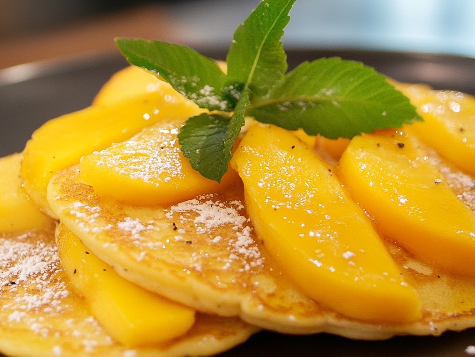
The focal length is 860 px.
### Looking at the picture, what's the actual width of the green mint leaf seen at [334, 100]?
about 25 millimetres

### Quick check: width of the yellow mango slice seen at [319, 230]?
about 25 millimetres

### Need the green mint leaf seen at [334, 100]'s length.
about 49 millimetres

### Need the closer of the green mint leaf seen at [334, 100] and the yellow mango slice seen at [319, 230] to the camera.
the yellow mango slice

